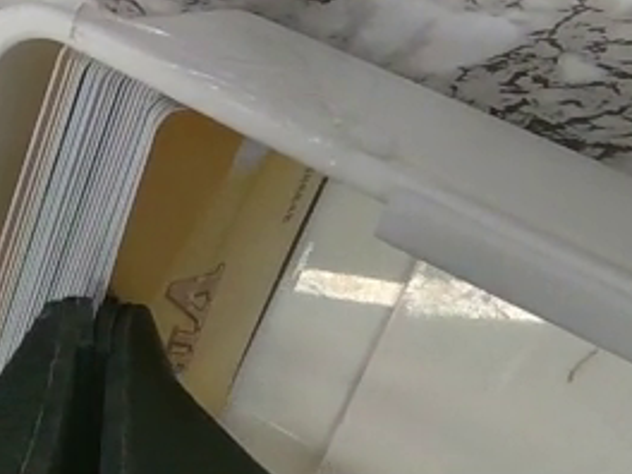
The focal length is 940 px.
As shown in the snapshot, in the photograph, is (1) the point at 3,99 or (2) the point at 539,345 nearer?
(1) the point at 3,99

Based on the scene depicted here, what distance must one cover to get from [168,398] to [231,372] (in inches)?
4.08

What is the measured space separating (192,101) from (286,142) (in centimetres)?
1.4

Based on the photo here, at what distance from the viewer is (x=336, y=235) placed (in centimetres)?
19.0

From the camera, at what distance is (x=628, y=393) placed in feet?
0.593

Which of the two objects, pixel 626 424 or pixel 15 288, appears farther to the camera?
pixel 626 424

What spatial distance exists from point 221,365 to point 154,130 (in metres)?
0.077

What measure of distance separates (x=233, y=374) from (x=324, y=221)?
0.137ft

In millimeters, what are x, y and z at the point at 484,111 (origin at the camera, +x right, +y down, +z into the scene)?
(29, -22, 171)

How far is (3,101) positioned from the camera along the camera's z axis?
0.454ft

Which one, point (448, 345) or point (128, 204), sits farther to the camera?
point (448, 345)

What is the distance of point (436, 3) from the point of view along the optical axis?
17.2 centimetres

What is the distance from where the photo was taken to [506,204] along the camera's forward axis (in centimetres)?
12.1

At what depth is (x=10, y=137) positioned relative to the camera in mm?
143

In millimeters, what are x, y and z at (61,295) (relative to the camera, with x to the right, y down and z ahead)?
(-40, 9, 144)

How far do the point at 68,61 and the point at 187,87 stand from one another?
2.2cm

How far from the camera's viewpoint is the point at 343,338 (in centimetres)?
19.7

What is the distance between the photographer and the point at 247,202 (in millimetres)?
168

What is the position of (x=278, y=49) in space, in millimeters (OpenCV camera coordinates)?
(-6, -31, 156)

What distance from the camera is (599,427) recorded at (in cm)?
18.5

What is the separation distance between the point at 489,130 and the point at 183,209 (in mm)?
51
